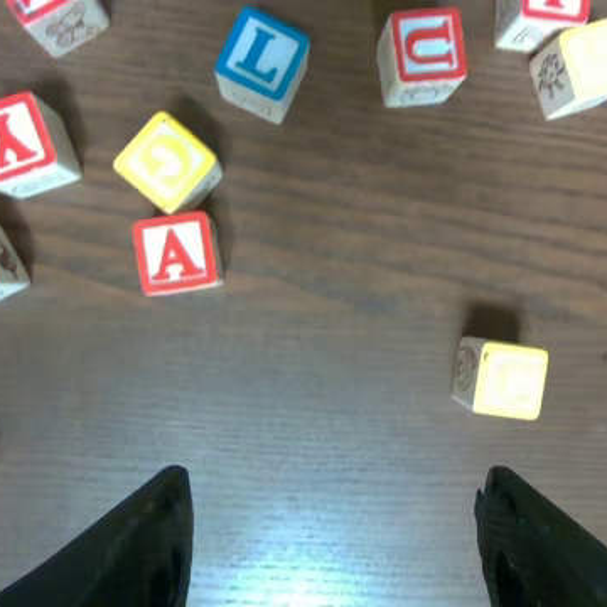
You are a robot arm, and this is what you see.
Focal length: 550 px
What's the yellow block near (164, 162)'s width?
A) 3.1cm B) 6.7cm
A)
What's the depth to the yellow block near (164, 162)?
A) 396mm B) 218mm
B)
